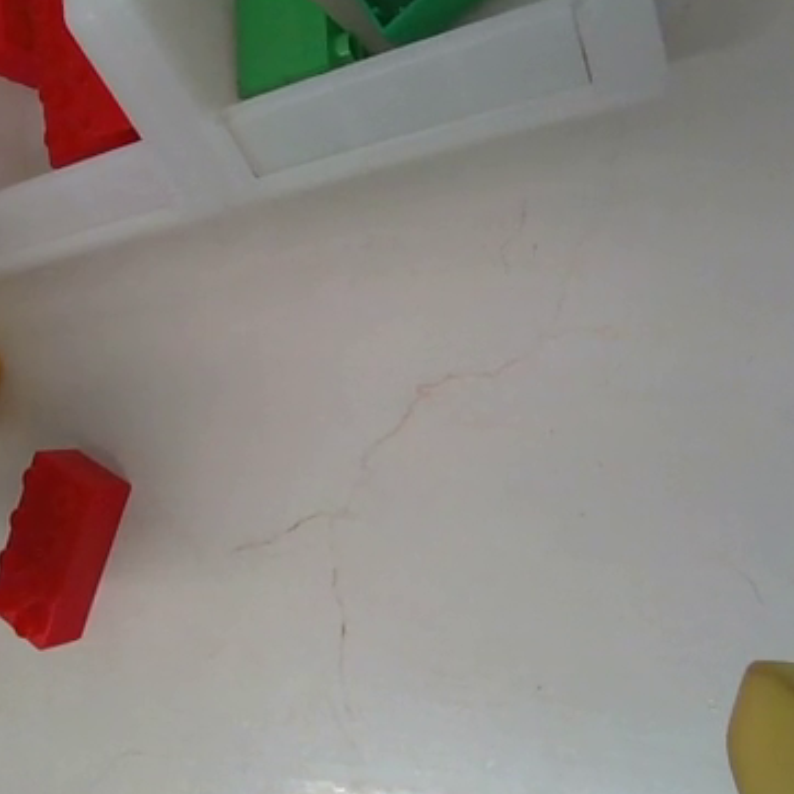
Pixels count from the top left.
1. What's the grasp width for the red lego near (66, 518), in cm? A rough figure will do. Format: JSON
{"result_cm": 4}
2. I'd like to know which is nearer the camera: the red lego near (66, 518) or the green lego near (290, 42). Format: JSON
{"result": "green lego"}
